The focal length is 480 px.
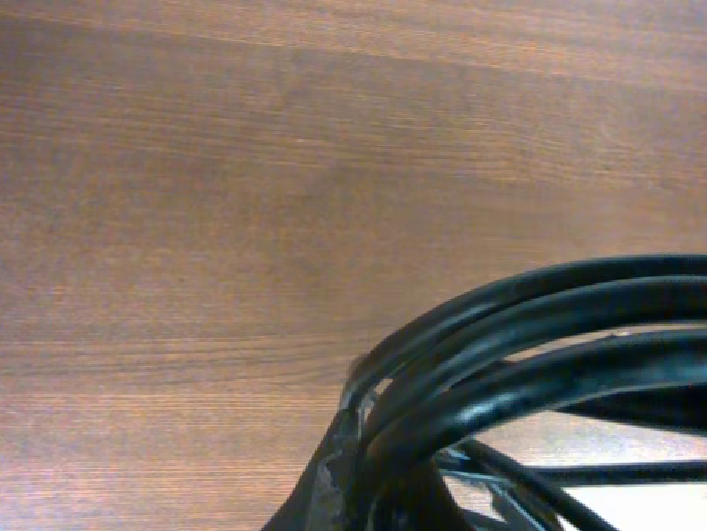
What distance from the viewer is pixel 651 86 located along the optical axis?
0.441 m

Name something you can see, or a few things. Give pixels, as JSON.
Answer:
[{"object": "cables", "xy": [603, 319]}]

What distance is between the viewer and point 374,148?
15.60 inches

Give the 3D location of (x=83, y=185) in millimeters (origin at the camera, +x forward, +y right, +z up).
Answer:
(364, -199, 59)

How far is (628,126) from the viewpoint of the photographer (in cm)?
42.9

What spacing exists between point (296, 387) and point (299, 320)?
0.048 meters

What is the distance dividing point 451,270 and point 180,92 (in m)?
0.258

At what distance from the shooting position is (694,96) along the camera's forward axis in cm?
44.5

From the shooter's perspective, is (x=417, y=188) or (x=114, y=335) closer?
(x=114, y=335)

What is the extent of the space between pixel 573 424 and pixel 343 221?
244 mm

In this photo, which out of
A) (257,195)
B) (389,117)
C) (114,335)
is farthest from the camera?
(389,117)

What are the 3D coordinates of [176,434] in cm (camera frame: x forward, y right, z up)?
(33.9, -12.3, -11.7)

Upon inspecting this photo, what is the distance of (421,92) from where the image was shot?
1.349 feet

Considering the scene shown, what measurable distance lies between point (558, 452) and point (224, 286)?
0.288 m

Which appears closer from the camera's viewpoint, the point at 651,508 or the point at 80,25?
the point at 651,508

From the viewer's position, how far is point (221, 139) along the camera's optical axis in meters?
0.383

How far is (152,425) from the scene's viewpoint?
1.110 ft

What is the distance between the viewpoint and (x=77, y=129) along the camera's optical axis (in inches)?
14.65
